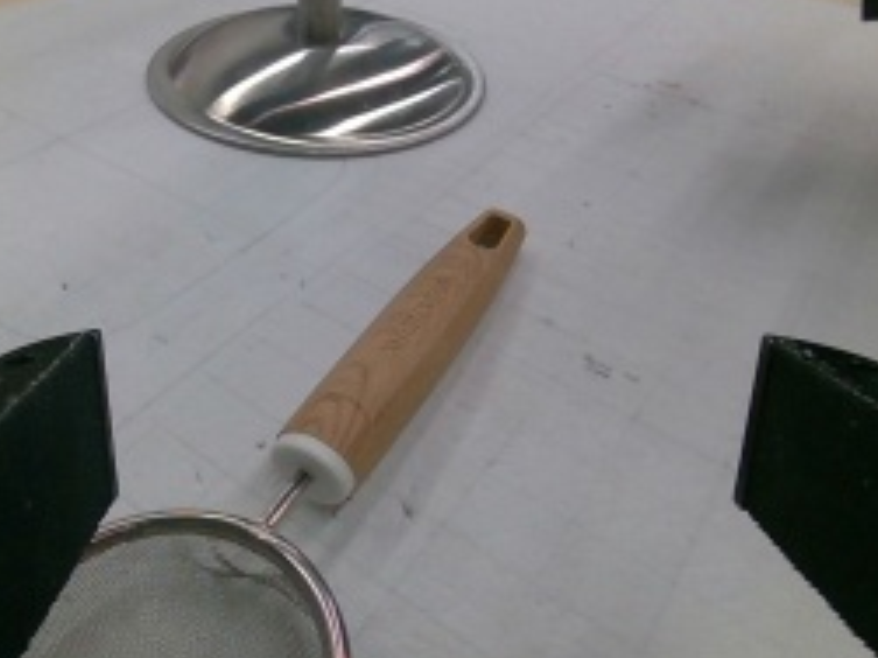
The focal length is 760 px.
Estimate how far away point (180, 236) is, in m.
0.249
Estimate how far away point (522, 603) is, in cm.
16.0
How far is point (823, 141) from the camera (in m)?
0.320
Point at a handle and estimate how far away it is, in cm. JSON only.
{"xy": [341, 428], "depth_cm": 16.7}
